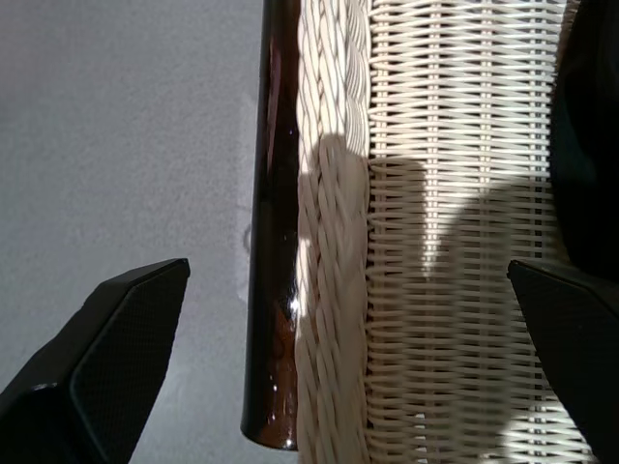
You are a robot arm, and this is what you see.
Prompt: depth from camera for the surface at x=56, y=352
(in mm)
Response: 66

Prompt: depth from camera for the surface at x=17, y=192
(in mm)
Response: 572

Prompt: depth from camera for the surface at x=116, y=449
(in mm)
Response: 73

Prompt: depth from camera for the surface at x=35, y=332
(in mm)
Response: 558

